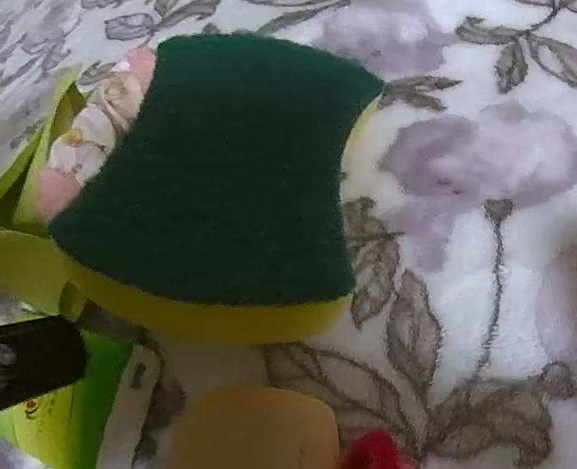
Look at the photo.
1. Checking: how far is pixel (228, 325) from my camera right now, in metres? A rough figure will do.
Its depth is about 0.11 m.
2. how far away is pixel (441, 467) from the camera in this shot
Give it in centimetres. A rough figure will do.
It's roughly 11 cm from the lens.
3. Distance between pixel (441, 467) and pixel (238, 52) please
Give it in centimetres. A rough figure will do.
~14 cm
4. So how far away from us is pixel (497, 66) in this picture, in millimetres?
The depth is 171 mm.
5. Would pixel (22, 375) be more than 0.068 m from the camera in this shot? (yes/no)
yes
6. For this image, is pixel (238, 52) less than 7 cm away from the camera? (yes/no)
no
